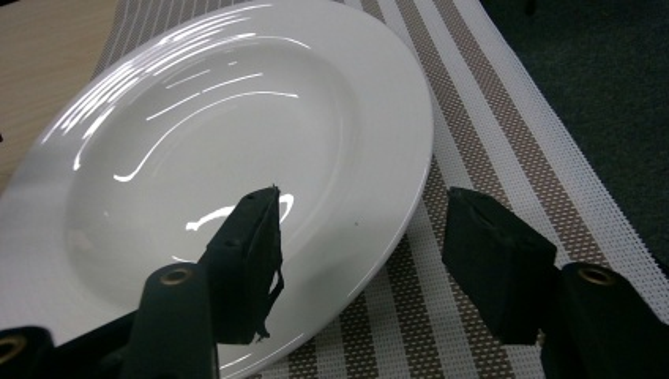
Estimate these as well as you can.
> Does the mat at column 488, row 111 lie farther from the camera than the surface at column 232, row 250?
yes
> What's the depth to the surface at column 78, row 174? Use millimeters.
182mm
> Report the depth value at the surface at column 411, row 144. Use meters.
0.132m
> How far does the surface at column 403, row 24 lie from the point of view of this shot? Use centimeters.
22.3cm
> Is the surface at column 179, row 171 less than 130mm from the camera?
no
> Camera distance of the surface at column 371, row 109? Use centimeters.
15.2cm
